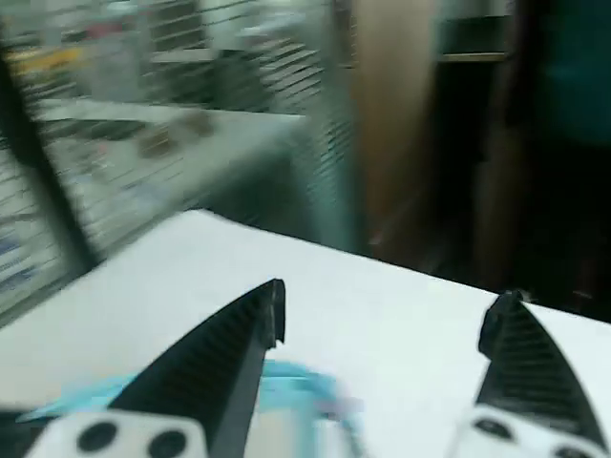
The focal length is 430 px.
- distance from camera to the spot at pixel [152, 320]? Tell me briefly.
- 0.550 m, roughly.
- how far away is the spot at pixel [421, 359] from the camera in this shot
Answer in a sentence.
- I'd estimate 0.437 m.
- What depth would a depth sensor at the camera report for the spot at pixel [155, 318]? Answer in a sentence.
- The camera is 0.553 m from the spot at pixel [155, 318].
- Which is nearest the camera out of the spot at pixel [412, 306] and the spot at pixel [78, 443]? Answer in a sentence.
- The spot at pixel [78, 443] sits closer.
